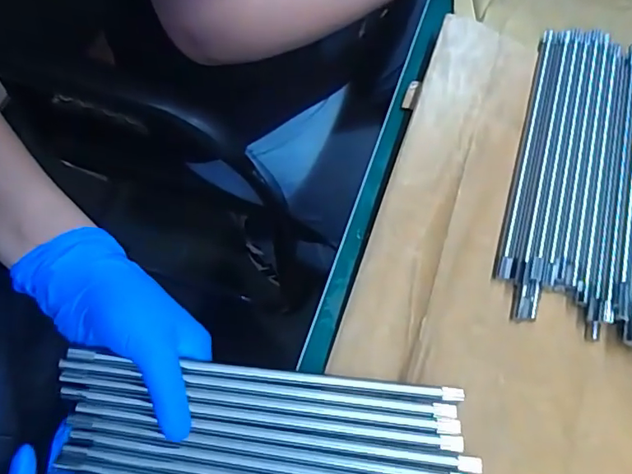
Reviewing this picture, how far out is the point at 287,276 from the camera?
1.096 meters

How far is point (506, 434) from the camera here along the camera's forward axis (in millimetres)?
317

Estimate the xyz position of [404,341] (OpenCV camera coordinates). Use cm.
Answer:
(5.7, 6.7, 33.8)

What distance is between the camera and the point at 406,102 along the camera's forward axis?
418 mm

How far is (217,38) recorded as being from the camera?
0.424 m

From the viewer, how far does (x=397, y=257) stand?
0.356 metres

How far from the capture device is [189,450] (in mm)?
304

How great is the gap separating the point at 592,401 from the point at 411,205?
0.550 feet

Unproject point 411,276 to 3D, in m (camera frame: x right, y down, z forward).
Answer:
(0.064, 0.026, 0.356)

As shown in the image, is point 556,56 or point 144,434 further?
point 556,56

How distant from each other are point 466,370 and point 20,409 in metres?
0.313

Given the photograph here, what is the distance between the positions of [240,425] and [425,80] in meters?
0.290

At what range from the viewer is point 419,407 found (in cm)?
31.5

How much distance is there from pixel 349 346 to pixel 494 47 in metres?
0.279

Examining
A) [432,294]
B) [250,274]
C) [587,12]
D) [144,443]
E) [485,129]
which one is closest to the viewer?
[144,443]

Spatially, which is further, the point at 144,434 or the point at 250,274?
the point at 250,274

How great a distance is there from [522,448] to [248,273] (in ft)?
2.788

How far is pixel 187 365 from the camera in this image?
31.3 centimetres

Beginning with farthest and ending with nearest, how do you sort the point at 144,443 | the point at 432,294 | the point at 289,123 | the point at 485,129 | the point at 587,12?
the point at 289,123, the point at 587,12, the point at 485,129, the point at 432,294, the point at 144,443

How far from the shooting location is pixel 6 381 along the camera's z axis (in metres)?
0.384

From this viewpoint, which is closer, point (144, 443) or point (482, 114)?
point (144, 443)

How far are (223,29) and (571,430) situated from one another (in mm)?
374

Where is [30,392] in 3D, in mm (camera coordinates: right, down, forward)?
(-209, 113, 385)
